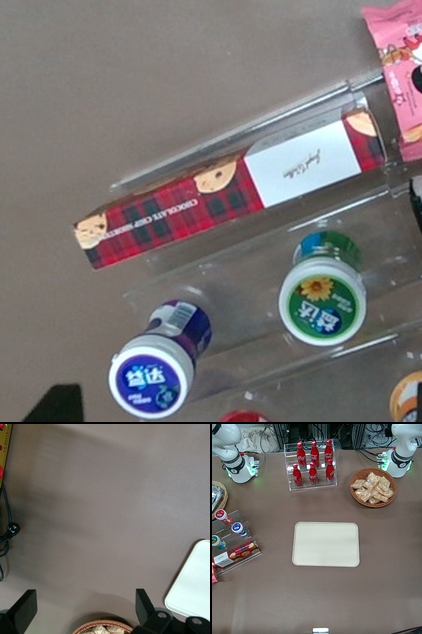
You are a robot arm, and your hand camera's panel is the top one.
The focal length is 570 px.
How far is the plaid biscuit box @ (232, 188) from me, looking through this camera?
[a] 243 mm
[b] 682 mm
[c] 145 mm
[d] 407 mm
d
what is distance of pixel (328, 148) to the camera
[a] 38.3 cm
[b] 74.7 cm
a
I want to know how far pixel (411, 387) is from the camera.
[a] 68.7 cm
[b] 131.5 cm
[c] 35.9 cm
c
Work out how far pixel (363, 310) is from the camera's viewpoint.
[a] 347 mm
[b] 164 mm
a
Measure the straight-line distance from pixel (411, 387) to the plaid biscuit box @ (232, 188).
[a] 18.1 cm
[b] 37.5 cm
a
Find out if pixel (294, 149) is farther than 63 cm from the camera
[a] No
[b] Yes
a
